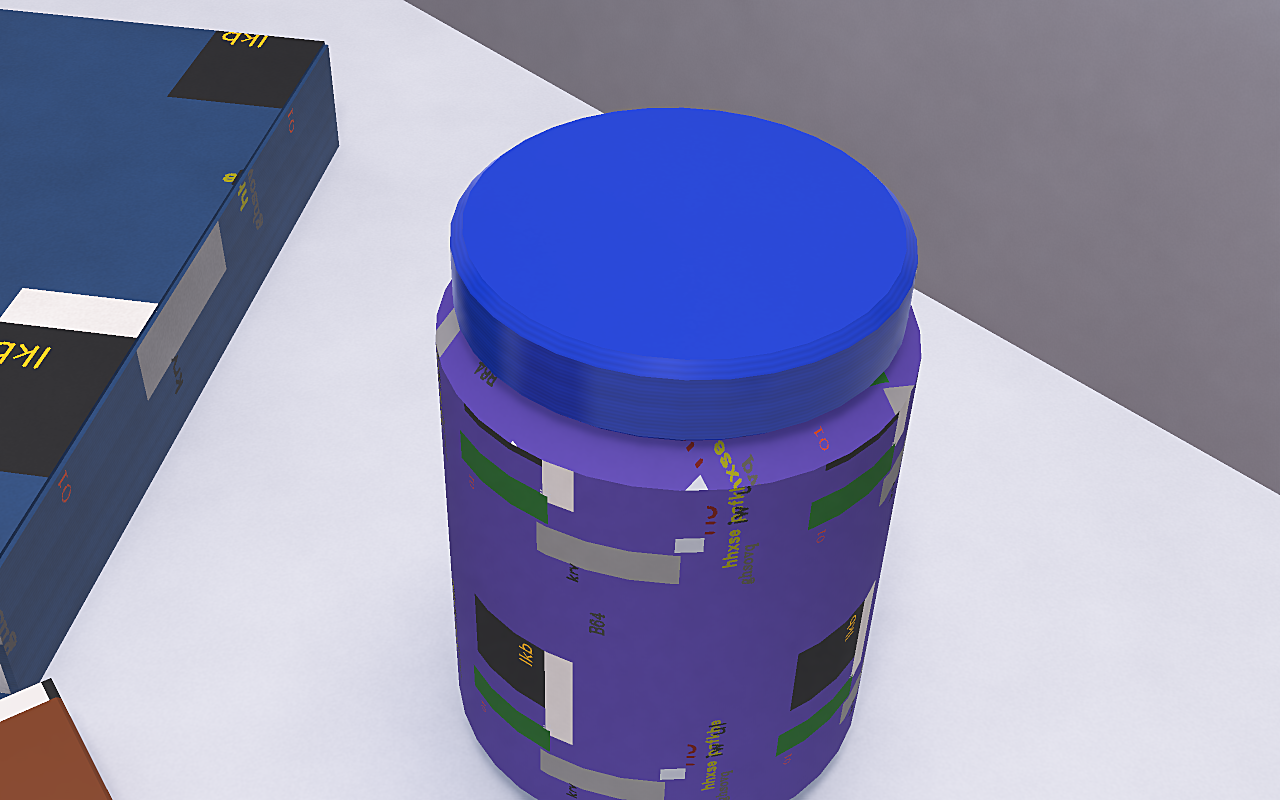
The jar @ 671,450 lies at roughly 0.226 meters from the camera.
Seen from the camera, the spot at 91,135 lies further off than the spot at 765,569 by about 0.161 meters.
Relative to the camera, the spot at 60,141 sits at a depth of 0.398 meters.
